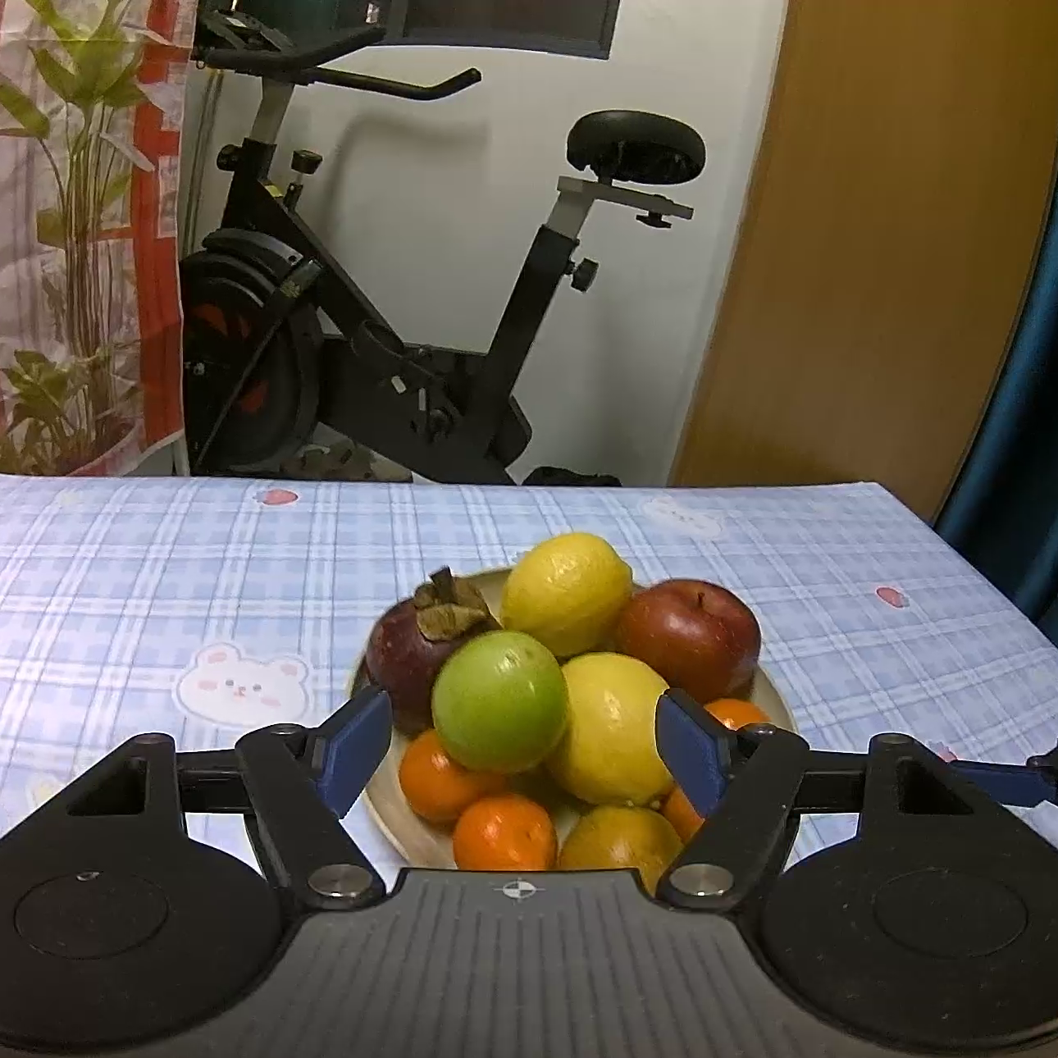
What depth would a depth sensor at the camera report for the blue checked cloth?

About 25.6 cm

Between the red apple at 684,627 and the green fruit at 501,694, what's closest to the camera?

The green fruit

i wonder if the green fruit at 501,694 is wider than 1.7 cm

Yep

please estimate depth for the beige plate

About 19.4 cm

